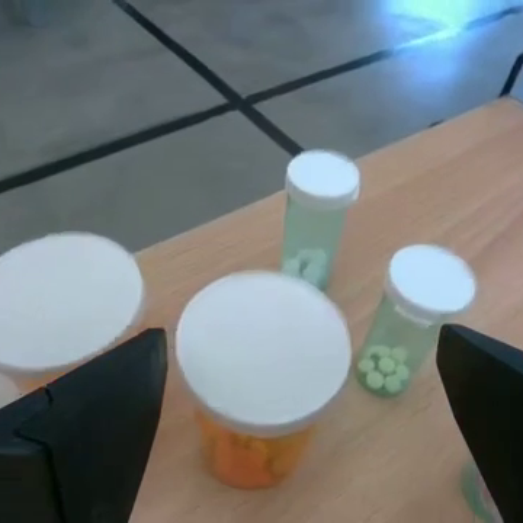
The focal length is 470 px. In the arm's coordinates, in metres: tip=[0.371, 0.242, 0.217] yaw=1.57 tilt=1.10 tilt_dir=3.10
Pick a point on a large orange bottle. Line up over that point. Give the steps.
Large orange bottle: at (262, 362)
Going straight down, the gripper lands at: (297, 365)
Offset right in the picture ≈ -0.009 m
Offset up in the picture ≈ 0.000 m
Picture right, in the arm's axes = (cos(yaw), sin(yaw)) = (cos(1.57), sin(1.57)) = (0.001, 1.000)
Picture up, in the arm's axes = (-sin(yaw), cos(yaw)) = (-1.000, 0.001)
Move = offset right × picture right + offset up × picture up = -0.009 × (0.001, 1.000) + 0.000 × (-1.000, 0.001) = (0.000, -0.009) m
Target = tip + move = (0.371, 0.242) + (0.000, -0.009) = (0.371, 0.233) m
Length of the move = √(0.000² + (-0.009)²) = 0.009 m
Already lined up (within 0.02 m)? 0.009 < 0.02, so yes
